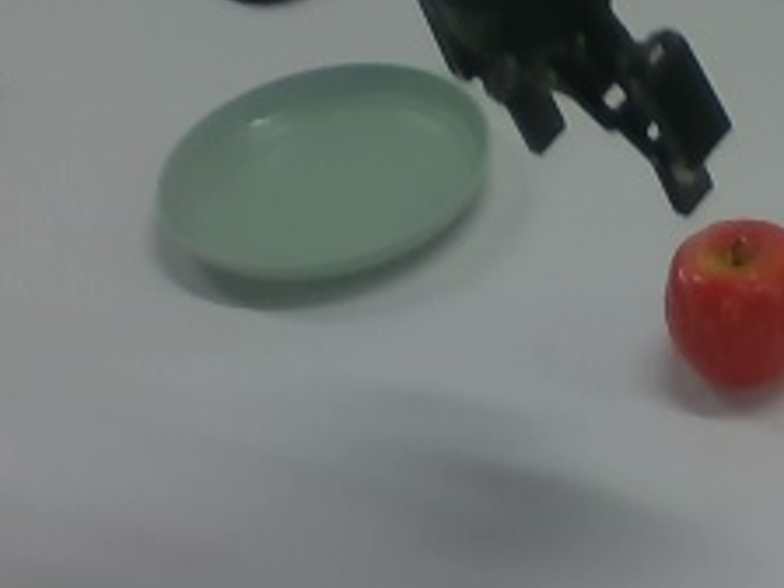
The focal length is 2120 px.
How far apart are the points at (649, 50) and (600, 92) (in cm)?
4.4
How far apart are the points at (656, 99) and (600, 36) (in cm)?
3.7
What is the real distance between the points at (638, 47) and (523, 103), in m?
0.120
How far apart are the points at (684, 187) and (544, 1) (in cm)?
12.2
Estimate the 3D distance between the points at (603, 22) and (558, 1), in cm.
2.9
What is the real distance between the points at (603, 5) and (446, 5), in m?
0.065
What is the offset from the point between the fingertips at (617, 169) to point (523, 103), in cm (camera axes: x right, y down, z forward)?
-4.3, -3.0, 0.7
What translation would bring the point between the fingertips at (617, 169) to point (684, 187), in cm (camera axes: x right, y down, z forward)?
2.7, 0.5, -4.9
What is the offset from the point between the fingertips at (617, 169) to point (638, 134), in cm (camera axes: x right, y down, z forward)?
0.6, -1.8, -7.1
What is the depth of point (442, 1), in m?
0.870
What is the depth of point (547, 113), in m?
0.993
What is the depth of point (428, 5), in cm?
94.2
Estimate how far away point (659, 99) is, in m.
0.865
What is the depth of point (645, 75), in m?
0.860
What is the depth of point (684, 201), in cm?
93.1
